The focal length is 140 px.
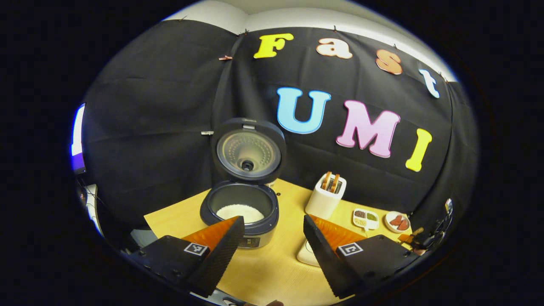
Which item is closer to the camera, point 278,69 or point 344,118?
point 344,118

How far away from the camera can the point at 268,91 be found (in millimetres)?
778

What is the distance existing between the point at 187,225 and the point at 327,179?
23.23 inches

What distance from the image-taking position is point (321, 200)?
482 millimetres

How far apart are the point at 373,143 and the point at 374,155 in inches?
2.94

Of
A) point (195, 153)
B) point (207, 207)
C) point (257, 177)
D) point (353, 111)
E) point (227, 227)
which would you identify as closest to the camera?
point (227, 227)

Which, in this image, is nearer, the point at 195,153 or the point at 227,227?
the point at 227,227

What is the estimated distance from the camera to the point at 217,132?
0.353m

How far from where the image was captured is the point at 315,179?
2.500ft

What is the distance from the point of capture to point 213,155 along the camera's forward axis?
41.6 centimetres

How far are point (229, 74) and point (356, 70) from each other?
2.948ft

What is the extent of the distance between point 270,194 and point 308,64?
827 millimetres

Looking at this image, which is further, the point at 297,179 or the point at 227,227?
the point at 297,179

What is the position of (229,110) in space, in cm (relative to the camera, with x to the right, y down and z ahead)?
(-32.5, -37.6, 91.7)

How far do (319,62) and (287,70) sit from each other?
0.218m

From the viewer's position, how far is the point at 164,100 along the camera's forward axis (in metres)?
0.584

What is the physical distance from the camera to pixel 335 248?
0.231 ft

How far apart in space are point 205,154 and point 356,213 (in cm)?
110.5

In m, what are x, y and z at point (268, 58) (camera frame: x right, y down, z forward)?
(-0.031, -0.764, 0.717)

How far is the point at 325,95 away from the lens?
0.640 meters

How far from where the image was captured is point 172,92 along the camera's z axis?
60.8 cm

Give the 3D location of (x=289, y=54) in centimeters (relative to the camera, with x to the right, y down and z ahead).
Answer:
(10.5, -75.4, 65.2)

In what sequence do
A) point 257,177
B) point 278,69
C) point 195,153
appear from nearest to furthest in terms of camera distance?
1. point 257,177
2. point 278,69
3. point 195,153
